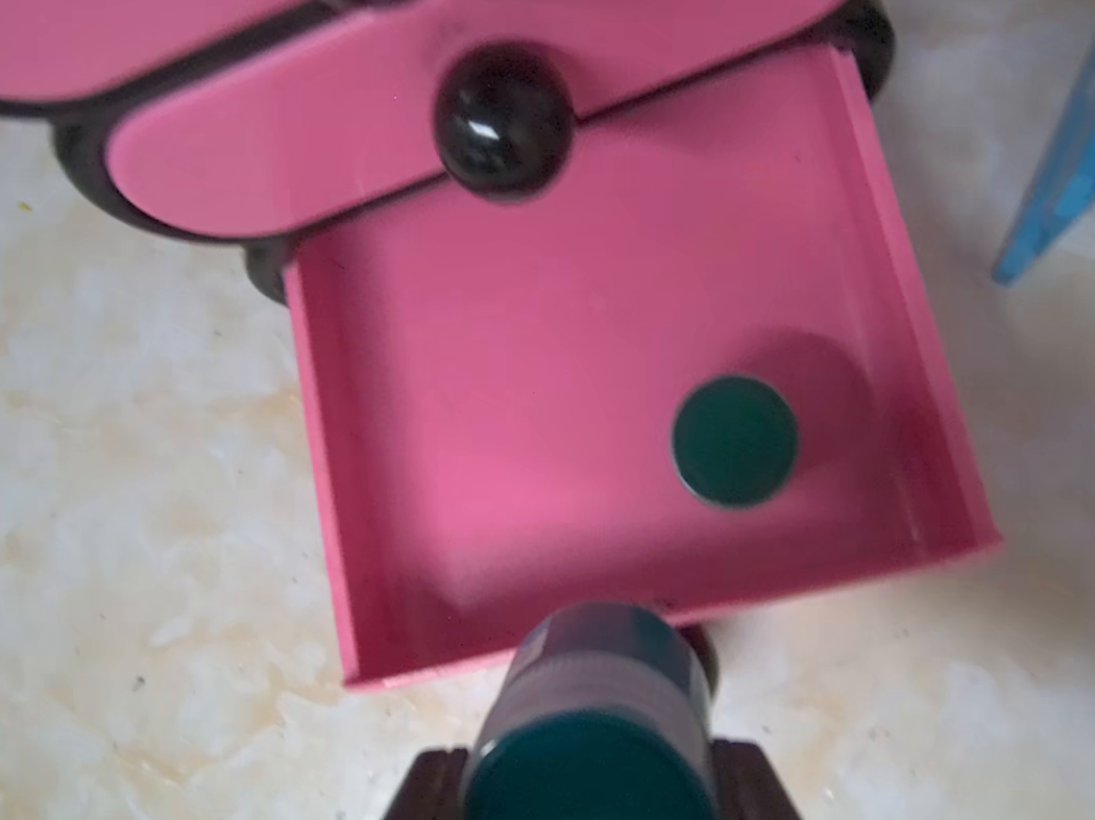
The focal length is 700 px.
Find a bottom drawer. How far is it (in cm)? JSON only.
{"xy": [506, 339], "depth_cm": 23.5}
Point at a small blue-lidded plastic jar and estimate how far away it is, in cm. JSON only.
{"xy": [589, 812], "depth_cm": 7.9}
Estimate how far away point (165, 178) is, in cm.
15.9
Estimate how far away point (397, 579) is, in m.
0.222
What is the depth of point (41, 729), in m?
0.259
